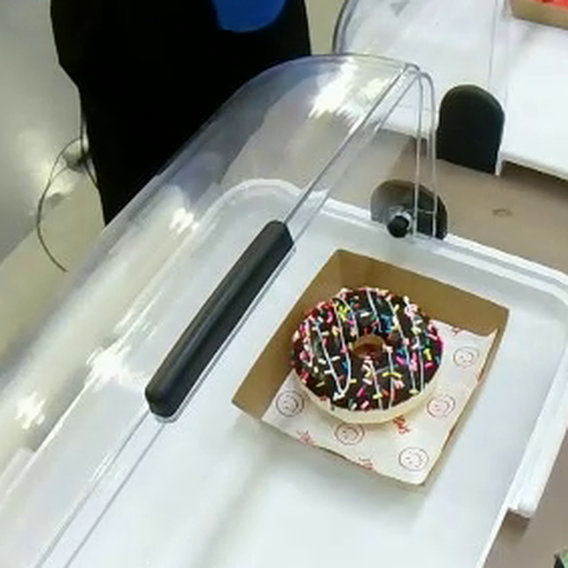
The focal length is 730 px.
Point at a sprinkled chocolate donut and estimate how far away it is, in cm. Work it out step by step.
Location: (365, 347)
Endpoints: (317, 304), (416, 402)
Span in pixels = √((416 - 317)² + (402 - 304)²) = 139 px
Actual span ≈ 9.0 cm
Depth = focal length · actual span / span in pixels = 730 · 9.0 / 139 = 47.3 cm
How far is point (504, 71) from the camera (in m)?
0.628
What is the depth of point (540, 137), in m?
0.601
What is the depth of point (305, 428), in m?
0.454
